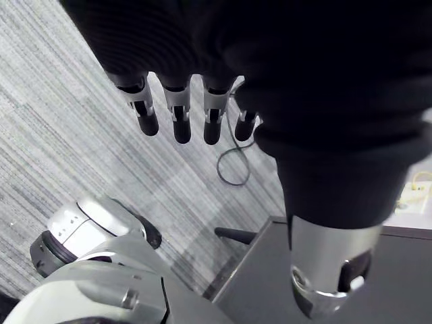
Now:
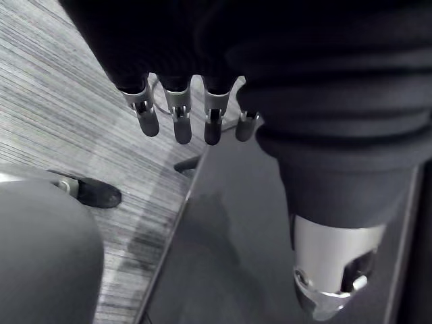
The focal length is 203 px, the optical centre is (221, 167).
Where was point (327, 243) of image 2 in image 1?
on the gripper
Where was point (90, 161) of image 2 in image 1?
[148, 202]
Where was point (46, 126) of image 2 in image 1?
[128, 163]
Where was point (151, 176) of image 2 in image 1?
[192, 231]
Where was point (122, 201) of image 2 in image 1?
[159, 247]
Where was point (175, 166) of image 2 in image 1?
[215, 229]
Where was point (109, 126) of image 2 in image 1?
[175, 176]
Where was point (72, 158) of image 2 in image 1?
[136, 195]
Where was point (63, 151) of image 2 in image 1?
[132, 187]
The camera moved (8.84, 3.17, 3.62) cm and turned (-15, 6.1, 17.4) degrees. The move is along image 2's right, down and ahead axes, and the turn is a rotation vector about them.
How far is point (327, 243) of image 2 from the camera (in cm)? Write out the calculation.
Match in image 1: it moves with the camera, so can't triangulate
Depth ≈ 6.1 cm
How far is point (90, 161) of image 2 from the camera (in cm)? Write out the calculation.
Match in image 1: (148, 202)
Lens distortion: small
Corrected for the turn = (148, 202) rotated by (15, -6.1, -17.4) degrees = (131, 173)
Shift in x = 131 - 90 = 41 px
Pixels from centre = 131 - 221 = -90 px
Depth = (focal length × move right - pixels from centre × move ahead) / shift = (203 × 8.84 - (-90) × 3.62) / 41 = (1794.52 - (-325.8)) / 41 = 2120.32 / 41 = 51.7 cm
